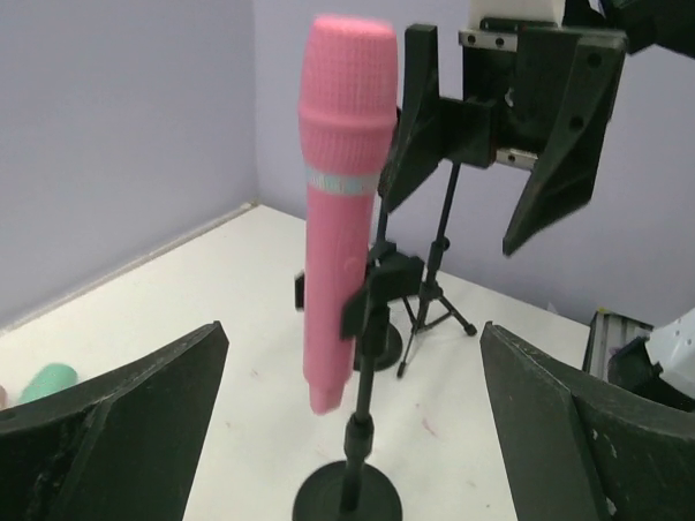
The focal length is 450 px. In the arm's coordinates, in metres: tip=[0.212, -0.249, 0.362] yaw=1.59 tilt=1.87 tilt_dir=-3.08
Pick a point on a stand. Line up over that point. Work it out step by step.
Stand: pixel (347, 510)
Where the gripper would land: below the image
Error right in the image ≈ 0.019 m
Error up in the image ≈ 0.133 m
Image right, in the arm's axes = (cos(yaw), sin(yaw)) = (cos(1.59), sin(1.59)) = (-0.019, 1.000)
Image up, in the arm's axes = (-sin(yaw), cos(yaw)) = (-1.000, -0.019)
Move = error right × image right + error up × image up = 0.019 × (-0.019, 1.000) + 0.133 × (-1.000, -0.019) = (-0.133, 0.016) m
Target = tip + move = (0.212, -0.249) + (-0.133, 0.016) = (0.079, -0.233) m
Length of the move = √((-0.133)² + 0.016²) = 0.134 m
Lined up before the move (within 0.02 m)? 0.134 ≥ 0.02, so no
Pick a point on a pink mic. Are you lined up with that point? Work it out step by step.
Pink mic: pixel (349, 67)
Where the gripper would land: below the image
Error right in the image ≈ -0.010 m
Error up in the image ≈ 0.080 m
Image right, in the arm's axes = (cos(yaw), sin(yaw)) = (cos(1.59), sin(1.59)) = (-0.019, 1.000)
Image up, in the arm's axes = (-sin(yaw), cos(yaw)) = (-1.000, -0.019)
Move = error right × image right + error up × image up = -0.010 × (-0.019, 1.000) + 0.080 × (-1.000, -0.019) = (-0.080, -0.012) m
Target = tip + move = (0.212, -0.249) + (-0.080, -0.012) = (0.132, -0.261) m
Length of the move = √((-0.080)² + (-0.012)²) = 0.081 m
Lined up (within 0.02 m)? 0.081 ≥ 0.02, so no
